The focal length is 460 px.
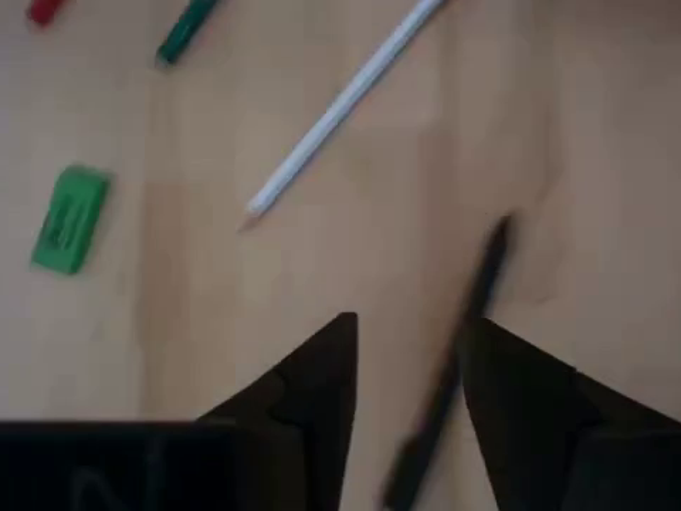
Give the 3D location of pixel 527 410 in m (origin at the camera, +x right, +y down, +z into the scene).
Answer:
(0.029, 0.024, 0.069)

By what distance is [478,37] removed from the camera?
0.200 meters

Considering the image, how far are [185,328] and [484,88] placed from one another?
0.169 meters

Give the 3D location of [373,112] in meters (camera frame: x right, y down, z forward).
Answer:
(0.015, -0.063, 0.204)

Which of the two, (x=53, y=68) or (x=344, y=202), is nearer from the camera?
(x=344, y=202)

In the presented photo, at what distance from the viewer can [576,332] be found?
0.600 ft

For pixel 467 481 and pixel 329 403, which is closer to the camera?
pixel 329 403

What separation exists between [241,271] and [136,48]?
118mm

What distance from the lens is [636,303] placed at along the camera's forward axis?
0.180 m

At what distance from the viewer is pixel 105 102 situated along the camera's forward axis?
223 millimetres

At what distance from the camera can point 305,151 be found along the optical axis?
8.00 inches

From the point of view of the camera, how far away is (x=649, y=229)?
18.2 cm

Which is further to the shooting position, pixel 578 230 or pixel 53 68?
pixel 53 68

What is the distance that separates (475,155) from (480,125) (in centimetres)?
1.3

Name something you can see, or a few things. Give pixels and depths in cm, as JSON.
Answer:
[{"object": "whitish pencil", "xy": [342, 105], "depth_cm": 20.2}, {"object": "pen", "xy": [485, 274], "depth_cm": 18.6}]

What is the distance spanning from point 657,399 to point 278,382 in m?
0.178

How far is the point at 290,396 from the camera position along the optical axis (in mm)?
67

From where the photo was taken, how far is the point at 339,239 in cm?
20.1
